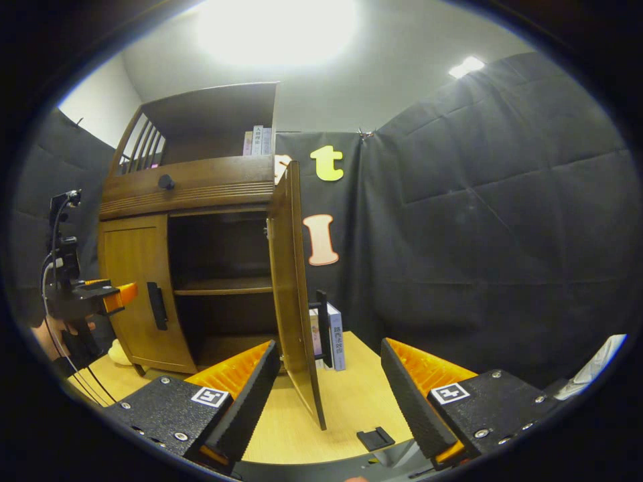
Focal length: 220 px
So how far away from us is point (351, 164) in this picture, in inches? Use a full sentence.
The camera's distance to point (351, 164) comes out to 43 inches.
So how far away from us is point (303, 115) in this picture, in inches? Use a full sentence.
The camera's distance to point (303, 115) comes out to 44 inches.
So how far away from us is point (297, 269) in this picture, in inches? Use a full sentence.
The camera's distance to point (297, 269) comes out to 8 inches.
